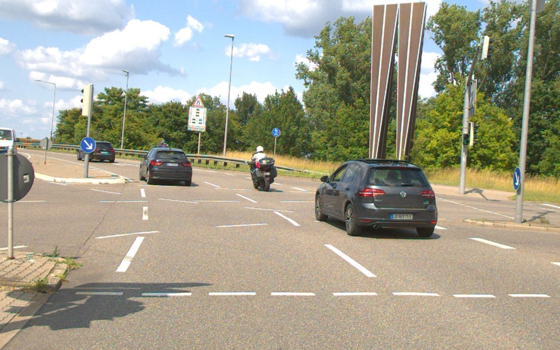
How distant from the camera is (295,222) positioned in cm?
1490

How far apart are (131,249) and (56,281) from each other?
2.60 meters

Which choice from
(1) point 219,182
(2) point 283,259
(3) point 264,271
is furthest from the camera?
(1) point 219,182

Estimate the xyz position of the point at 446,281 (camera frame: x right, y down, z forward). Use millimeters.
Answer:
(2115, 1278, 8208)

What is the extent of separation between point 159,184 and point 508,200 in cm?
1577

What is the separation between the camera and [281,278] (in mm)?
8067

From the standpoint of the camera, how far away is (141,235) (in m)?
11.5

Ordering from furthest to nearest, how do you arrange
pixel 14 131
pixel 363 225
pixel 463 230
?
pixel 14 131 > pixel 463 230 > pixel 363 225

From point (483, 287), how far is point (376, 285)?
4.36ft

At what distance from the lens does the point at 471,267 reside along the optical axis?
9355 millimetres

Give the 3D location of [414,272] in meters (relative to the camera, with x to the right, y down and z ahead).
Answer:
(1.83, 1.27, 8.81)

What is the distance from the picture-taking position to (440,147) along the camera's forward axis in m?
76.0

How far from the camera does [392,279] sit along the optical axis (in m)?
8.18

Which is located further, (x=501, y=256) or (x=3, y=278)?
(x=501, y=256)

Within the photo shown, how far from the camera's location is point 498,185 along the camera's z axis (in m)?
39.0

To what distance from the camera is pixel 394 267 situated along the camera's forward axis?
917 centimetres

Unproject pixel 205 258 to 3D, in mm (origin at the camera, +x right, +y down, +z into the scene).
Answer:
(-1081, 1155, 9392)

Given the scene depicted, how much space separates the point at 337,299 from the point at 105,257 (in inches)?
149

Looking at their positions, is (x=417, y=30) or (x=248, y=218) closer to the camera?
(x=248, y=218)

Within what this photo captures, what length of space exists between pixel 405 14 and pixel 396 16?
627 mm

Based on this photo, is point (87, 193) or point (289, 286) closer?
point (289, 286)

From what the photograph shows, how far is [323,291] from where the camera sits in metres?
7.38

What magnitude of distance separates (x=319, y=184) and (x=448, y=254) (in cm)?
2036
